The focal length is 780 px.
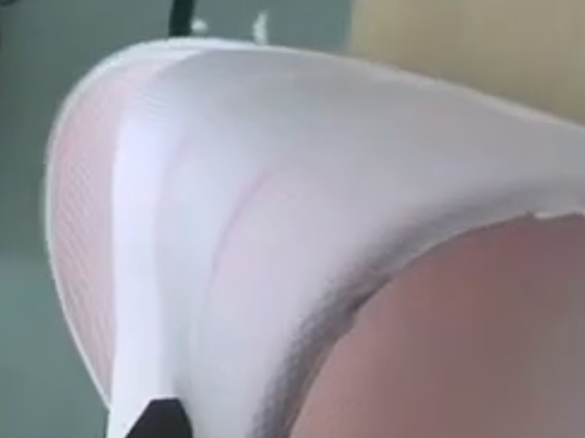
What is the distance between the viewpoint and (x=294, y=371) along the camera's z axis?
0.078m

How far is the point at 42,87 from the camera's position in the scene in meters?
2.024

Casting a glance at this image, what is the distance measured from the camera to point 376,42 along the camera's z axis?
7.19 inches

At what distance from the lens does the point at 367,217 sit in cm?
8.4

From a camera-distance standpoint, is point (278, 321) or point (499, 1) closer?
point (278, 321)

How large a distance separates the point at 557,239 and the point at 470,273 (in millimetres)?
15

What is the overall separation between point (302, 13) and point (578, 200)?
1449mm

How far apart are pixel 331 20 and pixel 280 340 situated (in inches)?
56.03

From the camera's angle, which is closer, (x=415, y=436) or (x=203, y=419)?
(x=203, y=419)

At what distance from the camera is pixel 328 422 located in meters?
0.160

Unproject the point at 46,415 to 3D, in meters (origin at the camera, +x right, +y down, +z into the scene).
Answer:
(-0.679, 0.545, 2.057)

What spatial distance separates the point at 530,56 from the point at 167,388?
9.9cm

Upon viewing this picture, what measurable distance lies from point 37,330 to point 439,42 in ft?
6.773

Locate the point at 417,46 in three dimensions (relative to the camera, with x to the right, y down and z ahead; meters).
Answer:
(0.025, -0.036, 0.177)

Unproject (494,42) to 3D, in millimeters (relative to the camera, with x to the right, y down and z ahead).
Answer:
(38, -34, 167)

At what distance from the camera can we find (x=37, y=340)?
207.3 centimetres

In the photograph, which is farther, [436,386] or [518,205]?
[436,386]

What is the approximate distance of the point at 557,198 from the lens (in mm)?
90

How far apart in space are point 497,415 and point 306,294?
0.085 meters

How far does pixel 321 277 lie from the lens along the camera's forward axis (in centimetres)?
8.0

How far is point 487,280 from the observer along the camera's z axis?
0.488 ft
